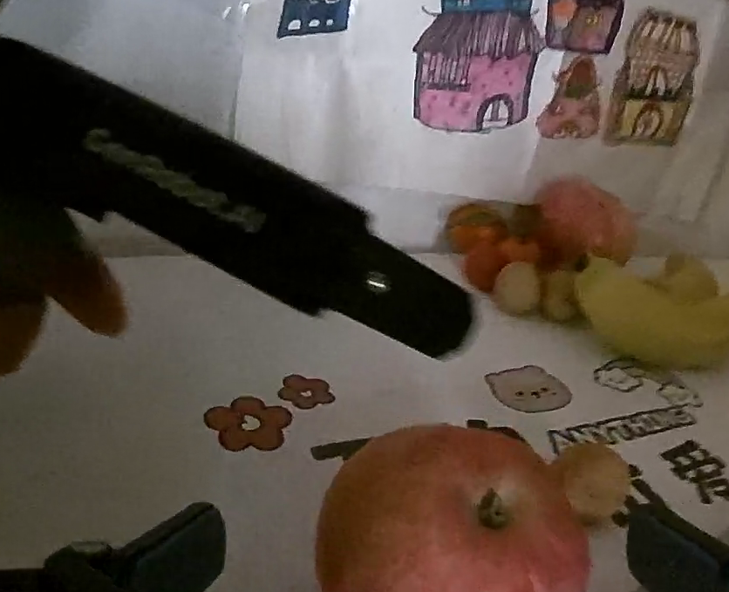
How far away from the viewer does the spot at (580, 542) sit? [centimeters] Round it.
14

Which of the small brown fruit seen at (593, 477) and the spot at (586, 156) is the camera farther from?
spot at (586, 156)

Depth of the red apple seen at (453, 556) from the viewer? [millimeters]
130

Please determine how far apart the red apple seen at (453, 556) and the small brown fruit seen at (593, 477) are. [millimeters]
94

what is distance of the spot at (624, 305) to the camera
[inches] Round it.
12

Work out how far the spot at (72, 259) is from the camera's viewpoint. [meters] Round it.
0.15

